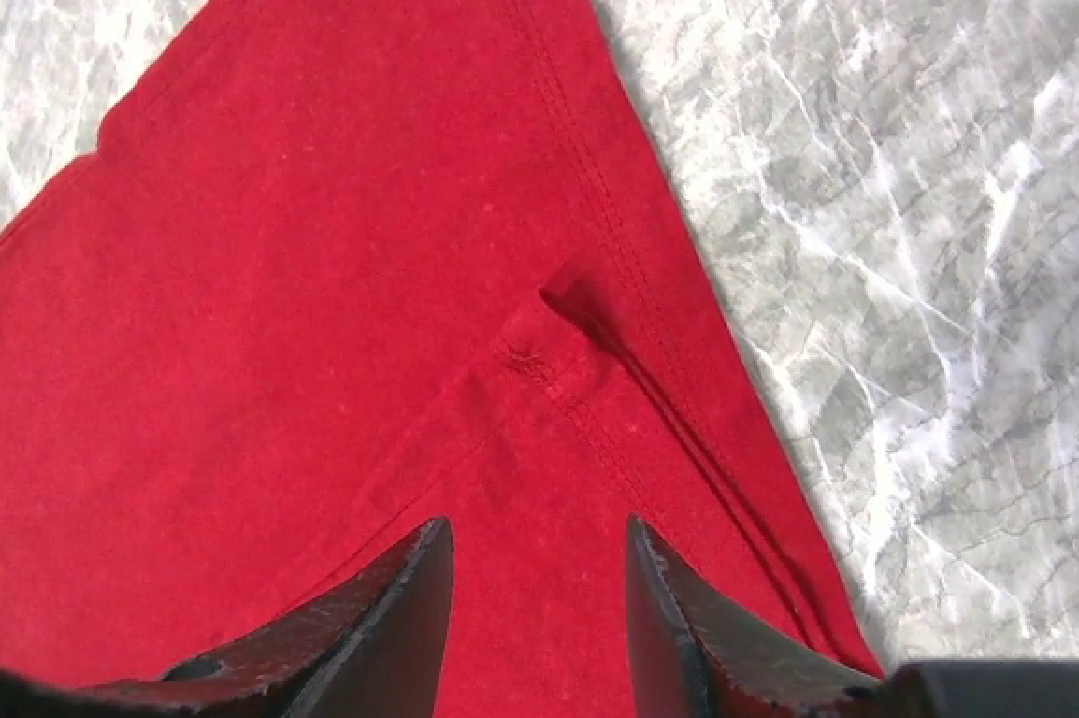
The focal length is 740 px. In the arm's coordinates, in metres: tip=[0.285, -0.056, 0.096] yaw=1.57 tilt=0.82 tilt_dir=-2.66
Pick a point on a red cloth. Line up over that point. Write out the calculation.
Red cloth: pixel (266, 341)
Spot straight below the gripper: (670, 463)
Offset right in the picture ≈ -0.164 m
Offset up in the picture ≈ 0.036 m
Picture right, in the arm's axes = (cos(yaw), sin(yaw)) = (cos(1.57), sin(1.57)) = (0.001, 1.000)
Picture up, in the arm's axes = (-sin(yaw), cos(yaw)) = (-1.000, 0.001)
Move = offset right × picture right + offset up × picture up = -0.164 × (0.001, 1.000) + 0.036 × (-1.000, 0.001) = (-0.036, -0.164) m
New position = tip + move = (0.285, -0.056) + (-0.036, -0.164) = (0.249, -0.220) m
Length of the move = √((-0.036)² + (-0.164)²) = 0.168 m
Already lined up (within 0.02 m)? 0.168 ≥ 0.02, so no
